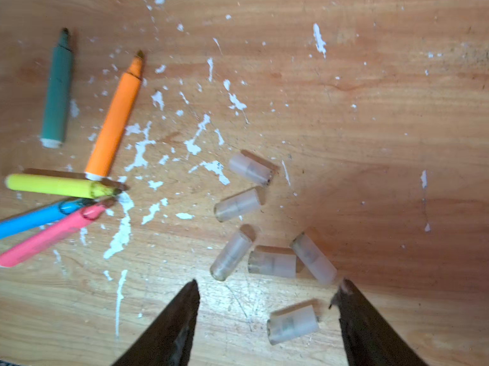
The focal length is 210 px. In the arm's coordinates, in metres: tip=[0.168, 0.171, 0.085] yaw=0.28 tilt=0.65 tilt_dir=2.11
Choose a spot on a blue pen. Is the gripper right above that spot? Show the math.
Blue pen: pixel (27, 221)
Where the gripper would land: (283, 255)
Error right in the image ≈ -0.240 m
Error up in the image ≈ 0.023 m
Image right, in the arm's axes = (cos(yaw), sin(yaw)) = (cos(0.28), sin(0.28)) = (0.961, 0.276)
Image up, in the arm's axes = (-sin(yaw), cos(yaw)) = (-0.276, 0.961)
Move = error right × image right + error up × image up = -0.240 × (0.961, 0.276) + 0.023 × (-0.276, 0.961) = (-0.237, -0.044) m
Target = tip + move = (0.168, 0.171) + (-0.237, -0.044) = (-0.069, 0.127) m
Distance to move = √((-0.237)² + (-0.044)²) = 0.241 m
Lined up (within 0.02 m)? 0.241 ≥ 0.02, so no
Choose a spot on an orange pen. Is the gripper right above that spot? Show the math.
Orange pen: pixel (114, 117)
Where the gripper would land: (283, 255)
Error right in the image ≈ -0.156 m
Error up in the image ≈ 0.112 m
Image right, in the arm's axes = (cos(yaw), sin(yaw)) = (cos(0.28), sin(0.28)) = (0.961, 0.276)
Image up, in the arm's axes = (-sin(yaw), cos(yaw)) = (-0.276, 0.961)
Move = error right × image right + error up × image up = -0.156 × (0.961, 0.276) + 0.112 × (-0.276, 0.961) = (-0.181, 0.065) m
Target = tip + move = (0.168, 0.171) + (-0.181, 0.065) = (-0.013, 0.236) m
Distance to move = √((-0.181)² + 0.065²) = 0.192 m
Lined up (within 0.02 m)? 0.192 ≥ 0.02, so no
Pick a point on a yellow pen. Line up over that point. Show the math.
Yellow pen: pixel (57, 185)
Where the gripper would land: (283, 255)
Error right in the image ≈ -0.211 m
Error up in the image ≈ 0.054 m
Image right, in the arm's axes = (cos(yaw), sin(yaw)) = (cos(0.28), sin(0.28)) = (0.961, 0.276)
Image up, in the arm's axes = (-sin(yaw), cos(yaw)) = (-0.276, 0.961)
Move = error right × image right + error up × image up = -0.211 × (0.961, 0.276) + 0.054 × (-0.276, 0.961) = (-0.218, -0.006) m
Target = tip + move = (0.168, 0.171) + (-0.218, -0.006) = (-0.050, 0.165) m
Distance to move = √((-0.218)² + (-0.006)²) = 0.218 m
Lined up to begin with (within 0.02 m)? 0.218 ≥ 0.02, so no
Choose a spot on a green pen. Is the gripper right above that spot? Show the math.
Green pen: pixel (57, 91)
Where the gripper would land: (283, 255)
Error right in the image ≈ -0.228 m
Error up in the image ≈ 0.145 m
Image right, in the arm's axes = (cos(yaw), sin(yaw)) = (cos(0.28), sin(0.28)) = (0.961, 0.276)
Image up, in the arm's axes = (-sin(yaw), cos(yaw)) = (-0.276, 0.961)
Move = error right × image right + error up × image up = -0.228 × (0.961, 0.276) + 0.145 × (-0.276, 0.961) = (-0.259, 0.076) m
Target = tip + move = (0.168, 0.171) + (-0.259, 0.076) = (-0.091, 0.247) m
Distance to move = √((-0.259)² + 0.076²) = 0.270 m
Lined up (within 0.02 m)? 0.270 ≥ 0.02, so no
